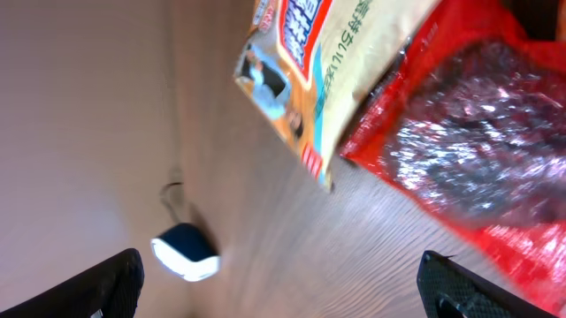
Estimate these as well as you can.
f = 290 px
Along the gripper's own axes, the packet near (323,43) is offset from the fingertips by 2.3 centimetres right, 6.3 centimetres up and 9.4 centimetres forward.
